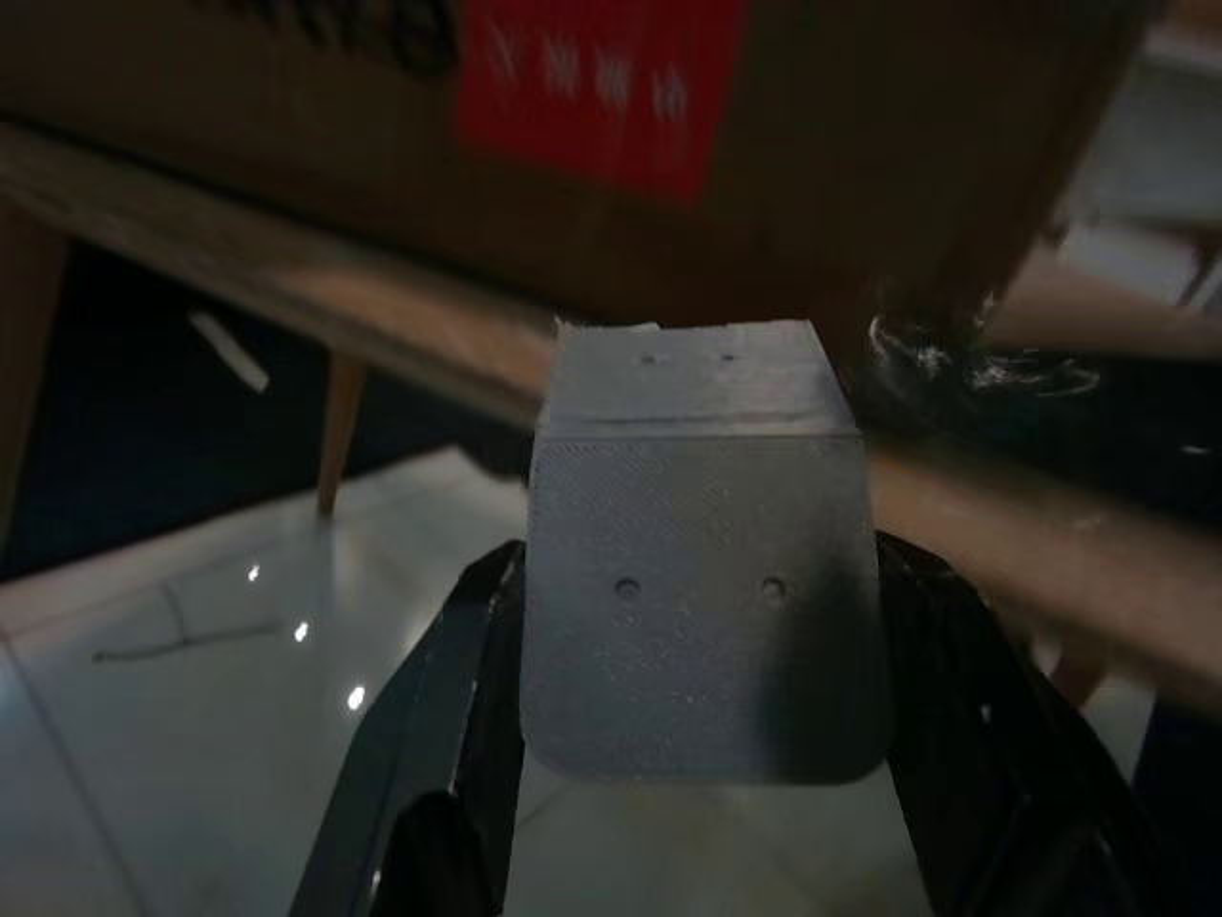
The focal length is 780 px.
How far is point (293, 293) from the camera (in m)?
0.313
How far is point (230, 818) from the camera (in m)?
0.835
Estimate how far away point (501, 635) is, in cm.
8.5
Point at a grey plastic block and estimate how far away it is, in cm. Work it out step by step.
Pixel: (707, 625)
Edge pixels: (527, 552), (873, 552)
Size in pixels = 873 − 527 = 346 px
Real size ≈ 4.1 cm
Depth = focal length × real size / size in pixels = 780 × 4.1 / 346 = 9.2 cm
